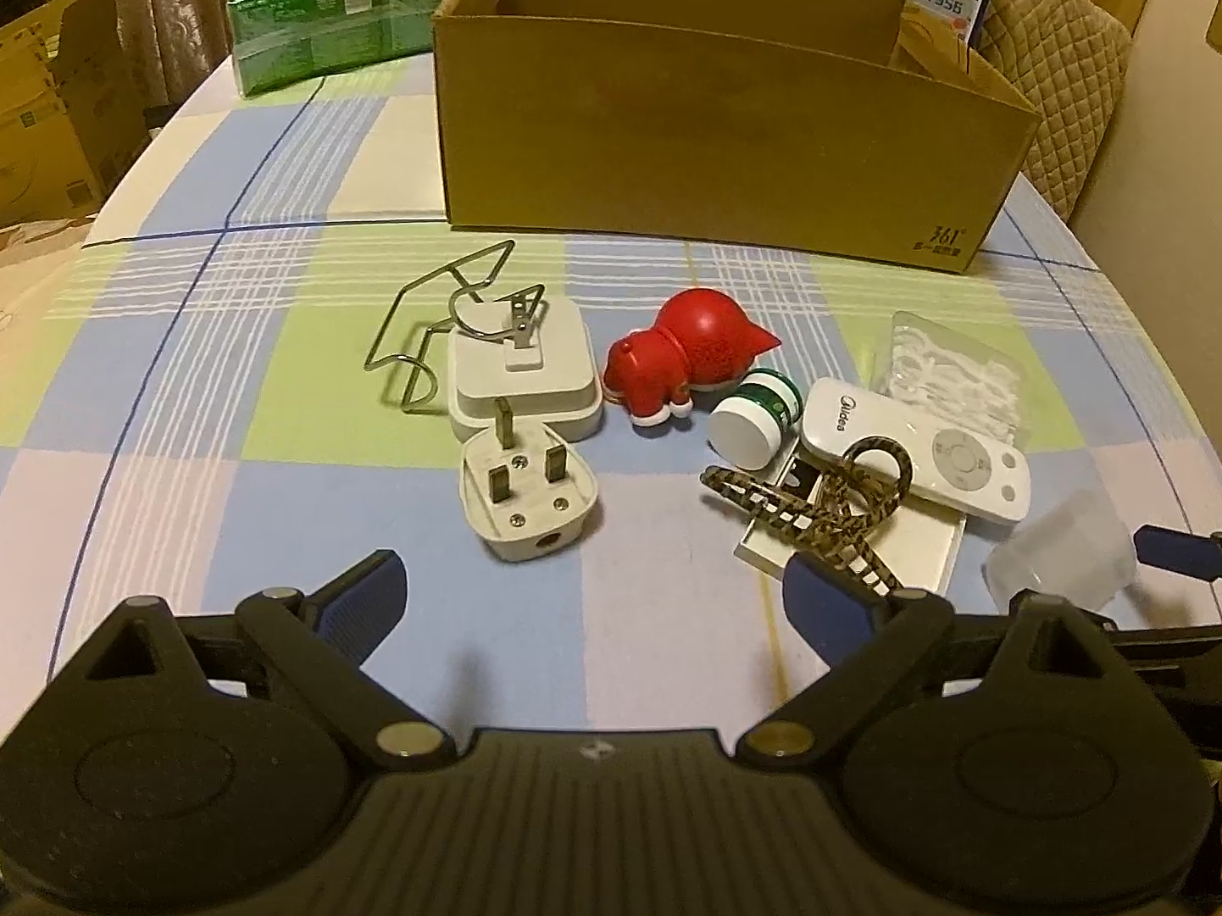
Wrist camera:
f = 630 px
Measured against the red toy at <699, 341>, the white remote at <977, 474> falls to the right in the image.
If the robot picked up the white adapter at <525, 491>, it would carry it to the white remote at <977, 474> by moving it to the right in the frame.
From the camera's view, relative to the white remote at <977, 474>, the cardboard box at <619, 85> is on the left.
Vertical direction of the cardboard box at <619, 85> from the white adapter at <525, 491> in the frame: up
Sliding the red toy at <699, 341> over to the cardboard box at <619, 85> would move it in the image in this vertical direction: up.
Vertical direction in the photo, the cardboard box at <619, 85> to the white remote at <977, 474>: down.
